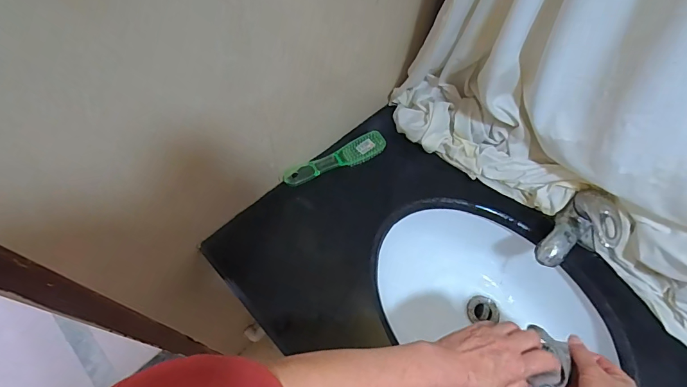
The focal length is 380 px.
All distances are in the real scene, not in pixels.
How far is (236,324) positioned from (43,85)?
68.3cm

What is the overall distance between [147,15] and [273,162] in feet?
1.006

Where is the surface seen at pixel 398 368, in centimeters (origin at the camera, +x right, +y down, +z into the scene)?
(5.5, 17.5, 37.8)

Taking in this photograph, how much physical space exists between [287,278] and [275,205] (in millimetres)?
126

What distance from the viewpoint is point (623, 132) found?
44.9 cm

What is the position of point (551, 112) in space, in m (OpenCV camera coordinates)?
(0.284, -0.111, 0.517)

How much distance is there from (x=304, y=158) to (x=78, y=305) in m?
0.384

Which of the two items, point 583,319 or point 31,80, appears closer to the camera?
point 31,80

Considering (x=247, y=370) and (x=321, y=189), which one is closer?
(x=247, y=370)

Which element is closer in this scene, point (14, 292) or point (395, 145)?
point (14, 292)

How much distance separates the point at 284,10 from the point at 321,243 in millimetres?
349

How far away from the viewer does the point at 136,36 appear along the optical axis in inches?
12.27

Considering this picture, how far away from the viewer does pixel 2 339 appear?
119.6 cm

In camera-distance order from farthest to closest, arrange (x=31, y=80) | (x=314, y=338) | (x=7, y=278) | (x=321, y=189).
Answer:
1. (x=321, y=189)
2. (x=314, y=338)
3. (x=7, y=278)
4. (x=31, y=80)

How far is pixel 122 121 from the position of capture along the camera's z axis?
0.352m

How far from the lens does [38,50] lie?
0.274 metres

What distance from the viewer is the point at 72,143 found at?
33.7cm

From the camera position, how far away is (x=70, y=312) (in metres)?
0.490

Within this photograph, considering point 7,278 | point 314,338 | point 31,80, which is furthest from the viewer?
point 314,338

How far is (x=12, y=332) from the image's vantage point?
121.0cm

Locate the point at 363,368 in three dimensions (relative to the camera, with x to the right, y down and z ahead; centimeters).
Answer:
(1.9, 16.8, 36.2)

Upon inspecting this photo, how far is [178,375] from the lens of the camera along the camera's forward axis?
279 mm

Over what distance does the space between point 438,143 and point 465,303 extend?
316 millimetres
